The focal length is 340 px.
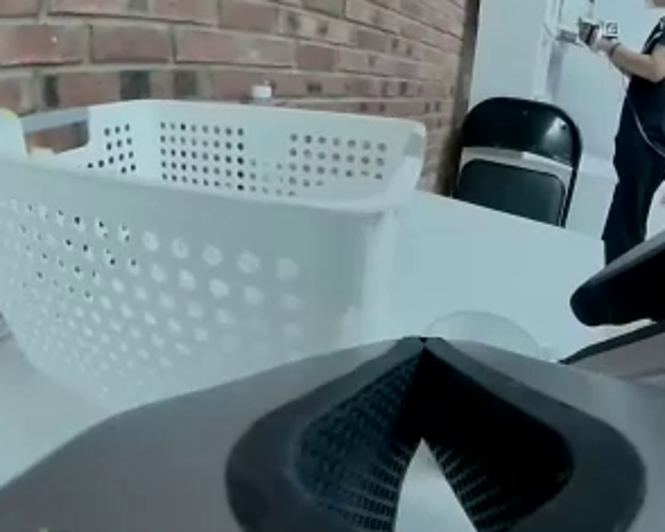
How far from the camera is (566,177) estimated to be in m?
0.946

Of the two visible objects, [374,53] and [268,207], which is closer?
[268,207]

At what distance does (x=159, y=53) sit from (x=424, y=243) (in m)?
0.495

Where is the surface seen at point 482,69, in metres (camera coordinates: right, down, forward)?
(0.525, -0.699, 0.999)

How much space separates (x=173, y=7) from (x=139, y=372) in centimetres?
46.4

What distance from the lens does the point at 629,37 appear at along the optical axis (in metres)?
1.242

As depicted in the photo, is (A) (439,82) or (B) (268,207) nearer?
(B) (268,207)

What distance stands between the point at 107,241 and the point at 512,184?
1.206 m

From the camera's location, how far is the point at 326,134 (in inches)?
13.30

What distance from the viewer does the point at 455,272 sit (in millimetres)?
474

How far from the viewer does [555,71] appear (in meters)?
1.457

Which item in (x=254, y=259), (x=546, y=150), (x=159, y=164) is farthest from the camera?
(x=546, y=150)

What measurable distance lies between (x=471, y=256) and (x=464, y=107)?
1017 millimetres

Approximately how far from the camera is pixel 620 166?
0.901 m

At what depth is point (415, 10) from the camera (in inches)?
29.77

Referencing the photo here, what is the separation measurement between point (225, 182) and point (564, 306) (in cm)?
45.5

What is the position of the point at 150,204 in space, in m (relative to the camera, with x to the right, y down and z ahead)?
(-0.072, -0.021, 0.131)

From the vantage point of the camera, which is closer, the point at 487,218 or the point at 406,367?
the point at 406,367

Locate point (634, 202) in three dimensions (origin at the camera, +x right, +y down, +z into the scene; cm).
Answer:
(104.2, -16.7, 88.7)

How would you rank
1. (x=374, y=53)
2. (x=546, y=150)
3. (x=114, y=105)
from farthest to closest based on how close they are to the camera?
(x=546, y=150), (x=374, y=53), (x=114, y=105)

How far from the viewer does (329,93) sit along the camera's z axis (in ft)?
2.221

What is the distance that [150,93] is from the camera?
0.435 metres

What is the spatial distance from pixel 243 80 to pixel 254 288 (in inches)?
20.25
